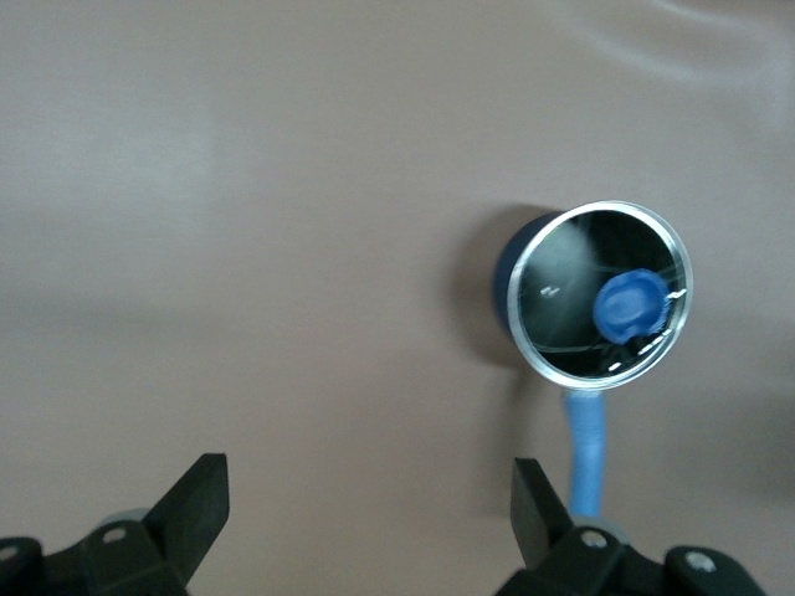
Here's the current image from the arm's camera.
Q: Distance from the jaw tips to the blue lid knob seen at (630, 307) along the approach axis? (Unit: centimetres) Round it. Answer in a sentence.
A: The forward offset of the blue lid knob seen at (630, 307) from the gripper's fingertips along the tool axis is 23 cm.
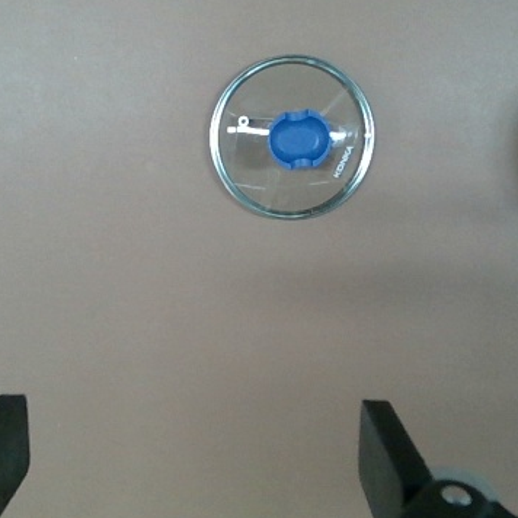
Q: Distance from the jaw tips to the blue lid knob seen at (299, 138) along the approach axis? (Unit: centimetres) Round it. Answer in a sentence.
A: The forward offset of the blue lid knob seen at (299, 138) from the gripper's fingertips along the tool axis is 40 cm.
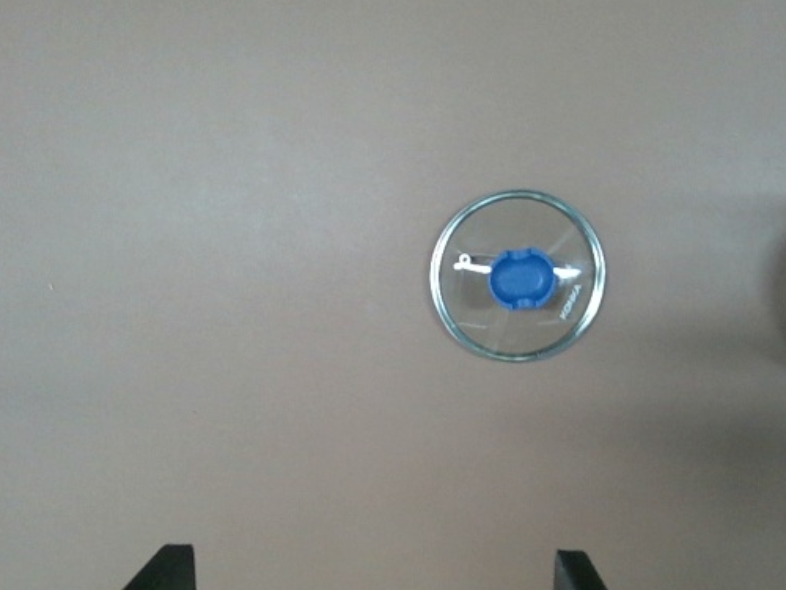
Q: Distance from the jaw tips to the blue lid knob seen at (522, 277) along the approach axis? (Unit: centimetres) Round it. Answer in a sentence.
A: The forward offset of the blue lid knob seen at (522, 277) from the gripper's fingertips along the tool axis is 42 cm.
